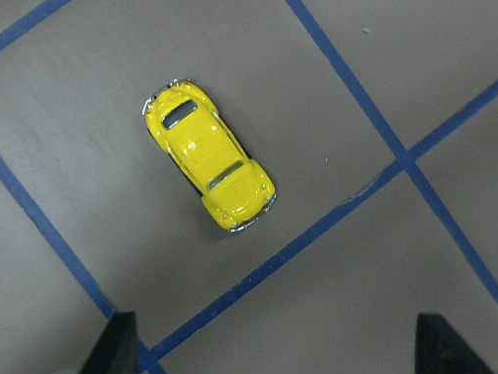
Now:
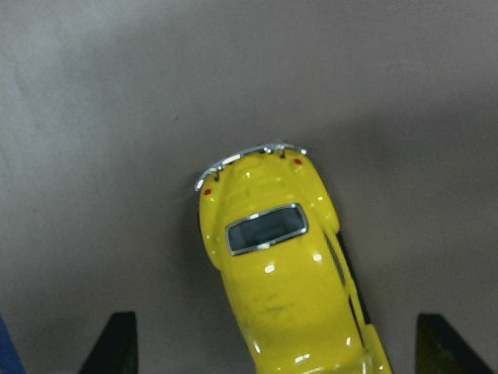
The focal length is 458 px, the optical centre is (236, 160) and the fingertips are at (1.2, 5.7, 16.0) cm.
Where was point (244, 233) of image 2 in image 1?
[169, 120]
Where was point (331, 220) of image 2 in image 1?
[208, 102]
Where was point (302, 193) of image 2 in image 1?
[192, 94]
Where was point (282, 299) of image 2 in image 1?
[194, 138]
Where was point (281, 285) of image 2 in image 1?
[192, 133]
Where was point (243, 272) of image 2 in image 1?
[174, 134]
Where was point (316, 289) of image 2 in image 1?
[209, 130]
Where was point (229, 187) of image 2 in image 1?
[157, 105]
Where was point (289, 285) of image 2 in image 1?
[196, 132]
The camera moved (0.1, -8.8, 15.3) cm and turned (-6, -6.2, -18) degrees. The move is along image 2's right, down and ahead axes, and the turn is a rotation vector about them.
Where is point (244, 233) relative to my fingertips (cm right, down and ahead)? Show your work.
Same point in image 1: (169, 120)
Lens distortion: small
Without the rotation = (169, 120) rotated by (6, 6.2, 18) degrees = (241, 61)
Disparity in y = 61 - 233 = -172 px
Pixels from centre = 61 - 160 = -99 px
Depth = (focal length * move down - pixels from centre * move ahead) / disparity = (458 * (-8.8) - (-99) * 15.3) / (-172) = (-4030.4 - (-1514.7)) / (-172) = -2515.7 / (-172) = 14.6 cm
Right of the camera = (x - centre x) * depth / focal length = (244 - 236) * 14.6 / 458 = 0.3 cm
Down from the camera = (y - centre y) * depth / focal length = (233 - 160) * 14.6 / 458 = 2.3 cm
Offset = (right, down, depth) - fingertips = (0.3, 2.3, 14.6) - (1.2, 5.7, 16.0) = (-0.9, -3.4, -1.4) cm
Between the fingers? no
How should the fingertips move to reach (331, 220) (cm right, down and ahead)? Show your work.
Same point in image 1: (208, 102)
Lens distortion: small
Without the rotation = (208, 102) rotated by (6, 6.2, 18) degrees = (284, 55)
Disparity in y = 55 - 220 = -165 px
Pixels from centre = 55 - 160 = -105 px
Depth = (focal length * move down - pixels from centre * move ahead) / disparity = (458 * (-8.8) - (-105) * 15.3) / (-165) = (-4030.4 - (-1606.5)) / (-165) = -2423.9 / (-165) = 14.7 cm
Right of the camera = (x - centre x) * depth / focal length = (331 - 236) * 14.7 / 458 = 3.0 cm
Down from the camera = (y - centre y) * depth / focal length = (220 - 160) * 14.7 / 458 = 1.9 cm
Offset = (right, down, depth) - fingertips = (3.0, 1.9, 14.7) - (1.2, 5.7, 16.0) = (1.8, -3.8, -1.3) cm
Between the fingers? no
